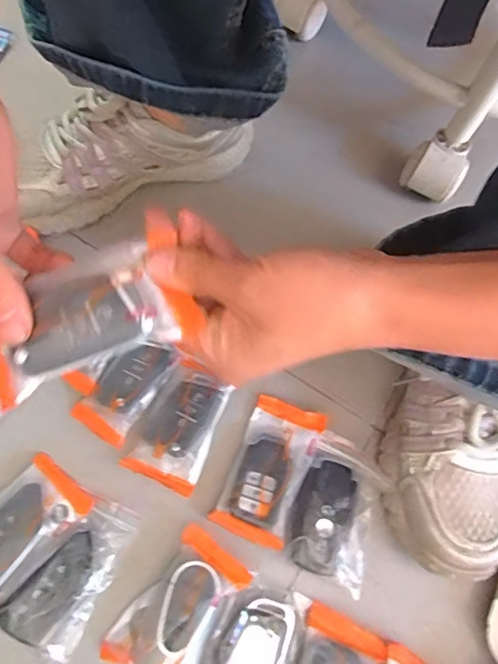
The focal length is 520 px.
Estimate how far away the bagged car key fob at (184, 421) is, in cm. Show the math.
Edge pixels: (203, 369), (148, 478)
Real size ≈ 9.0 cm
Size in the image = sqrt((203 - 148)^2 + (478 - 369)^2) = 122 px
Distance from the camera = focal length * real size / size in the image = 520 * 9.0 / 122 = 38.4 cm
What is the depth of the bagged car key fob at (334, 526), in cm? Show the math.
Edge pixels: (347, 439), (318, 575)
Real size ≈ 9.7 cm
Size in the image = sqrt((347 - 318)^2 + (575 - 439)^2) = 139 px
Distance from the camera = focal length * real size / size in the image = 520 * 9.7 / 139 = 36.3 cm
